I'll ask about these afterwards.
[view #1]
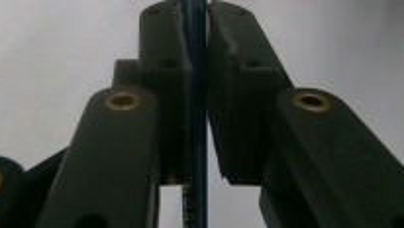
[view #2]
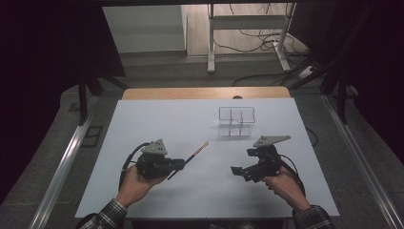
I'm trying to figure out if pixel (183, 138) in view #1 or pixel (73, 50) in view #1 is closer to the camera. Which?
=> pixel (183, 138) in view #1
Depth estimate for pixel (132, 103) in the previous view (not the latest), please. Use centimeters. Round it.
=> approximately 8 centimetres
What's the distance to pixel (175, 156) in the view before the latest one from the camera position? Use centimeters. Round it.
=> approximately 9 centimetres
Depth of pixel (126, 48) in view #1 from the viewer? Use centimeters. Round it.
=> approximately 23 centimetres
